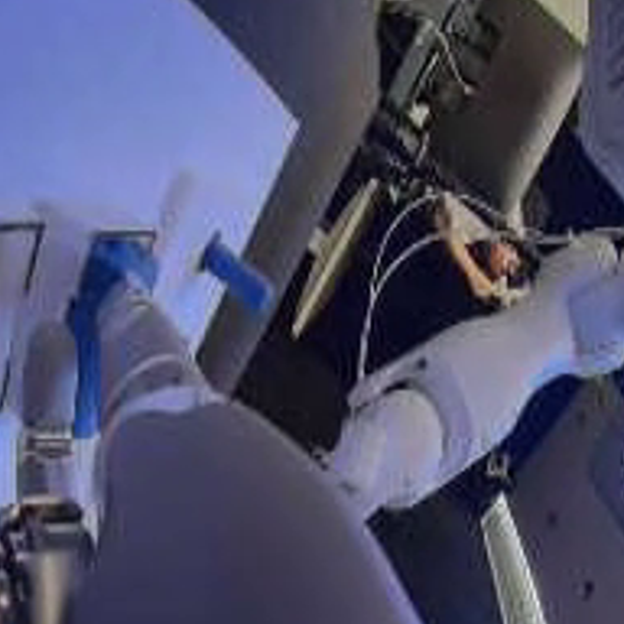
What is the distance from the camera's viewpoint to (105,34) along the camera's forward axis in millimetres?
113

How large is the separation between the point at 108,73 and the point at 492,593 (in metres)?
2.874

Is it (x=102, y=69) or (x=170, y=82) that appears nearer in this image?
(x=102, y=69)

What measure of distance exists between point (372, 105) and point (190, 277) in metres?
0.486

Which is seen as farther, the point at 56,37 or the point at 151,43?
the point at 151,43

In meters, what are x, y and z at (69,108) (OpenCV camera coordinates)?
(-0.063, -0.050, 0.110)

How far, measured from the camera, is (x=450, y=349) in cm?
46.7

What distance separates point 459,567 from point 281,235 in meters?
2.359

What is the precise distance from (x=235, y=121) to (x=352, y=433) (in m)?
0.253

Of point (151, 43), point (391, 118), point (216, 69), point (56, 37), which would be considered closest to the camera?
point (56, 37)

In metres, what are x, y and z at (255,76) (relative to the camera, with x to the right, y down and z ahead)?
(-0.022, -0.098, 0.226)

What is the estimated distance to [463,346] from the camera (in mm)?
472

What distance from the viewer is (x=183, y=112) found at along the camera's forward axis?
0.567ft

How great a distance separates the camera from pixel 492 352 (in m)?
0.475

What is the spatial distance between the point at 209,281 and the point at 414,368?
0.232 m

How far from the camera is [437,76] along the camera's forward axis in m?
1.444

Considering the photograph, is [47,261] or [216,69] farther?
[216,69]

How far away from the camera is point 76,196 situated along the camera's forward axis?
128 mm

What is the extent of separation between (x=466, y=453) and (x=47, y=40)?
0.437 meters

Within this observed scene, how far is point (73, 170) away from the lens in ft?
0.400

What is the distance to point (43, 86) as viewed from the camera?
97 millimetres

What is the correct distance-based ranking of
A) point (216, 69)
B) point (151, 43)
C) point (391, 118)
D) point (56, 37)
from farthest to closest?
point (391, 118), point (216, 69), point (151, 43), point (56, 37)

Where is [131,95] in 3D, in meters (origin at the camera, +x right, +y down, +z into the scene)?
(-0.054, -0.060, 0.136)
